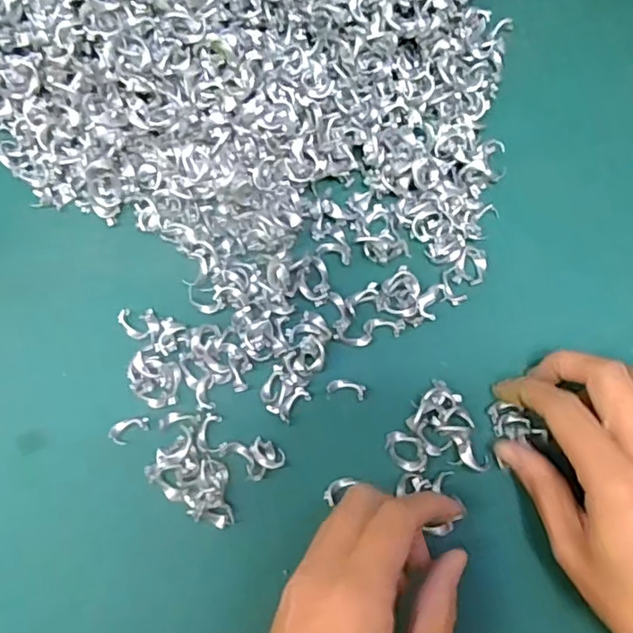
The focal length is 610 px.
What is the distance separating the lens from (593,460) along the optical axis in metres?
0.25

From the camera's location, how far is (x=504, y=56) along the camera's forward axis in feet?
1.14

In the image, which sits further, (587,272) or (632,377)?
(587,272)

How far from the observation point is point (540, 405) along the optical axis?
0.27m

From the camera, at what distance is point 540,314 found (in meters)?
0.32

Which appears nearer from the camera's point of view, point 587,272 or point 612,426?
point 612,426

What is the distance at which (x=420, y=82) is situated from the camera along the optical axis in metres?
0.33

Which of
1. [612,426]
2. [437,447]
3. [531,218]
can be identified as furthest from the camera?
[531,218]

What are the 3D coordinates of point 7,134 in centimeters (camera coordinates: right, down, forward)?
(-16.5, -9.7, 32.8)

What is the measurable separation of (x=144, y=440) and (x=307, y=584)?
0.12 metres

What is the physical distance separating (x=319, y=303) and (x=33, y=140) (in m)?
0.17

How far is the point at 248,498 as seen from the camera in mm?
293

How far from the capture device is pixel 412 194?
1.057 feet

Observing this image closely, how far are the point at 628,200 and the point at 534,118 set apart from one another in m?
0.07

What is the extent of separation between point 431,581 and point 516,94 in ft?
0.84

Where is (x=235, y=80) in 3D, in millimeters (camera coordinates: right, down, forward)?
(-40, -117, 304)

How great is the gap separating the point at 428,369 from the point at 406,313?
30 millimetres

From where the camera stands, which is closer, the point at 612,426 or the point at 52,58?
the point at 612,426

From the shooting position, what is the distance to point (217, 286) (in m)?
0.31

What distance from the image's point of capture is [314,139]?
1.040ft

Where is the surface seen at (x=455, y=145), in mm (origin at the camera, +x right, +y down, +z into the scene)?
(72, -89, 318)

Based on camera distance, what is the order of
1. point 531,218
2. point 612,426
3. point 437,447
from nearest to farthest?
point 612,426 < point 437,447 < point 531,218

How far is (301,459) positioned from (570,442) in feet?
0.40
